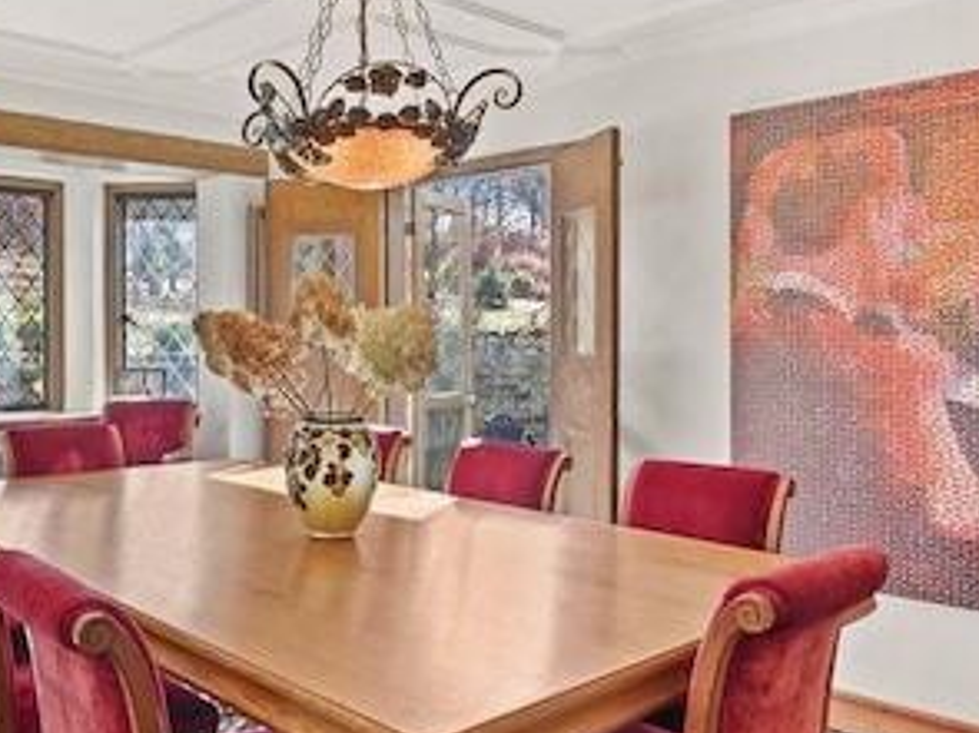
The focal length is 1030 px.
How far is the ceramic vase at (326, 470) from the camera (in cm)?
248.4
